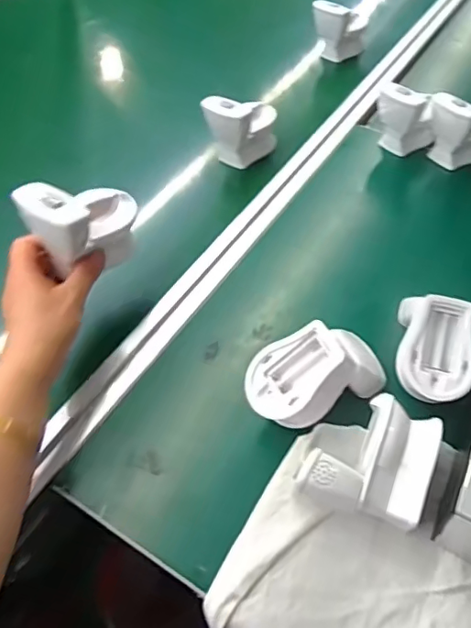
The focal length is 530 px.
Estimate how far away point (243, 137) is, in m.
0.690
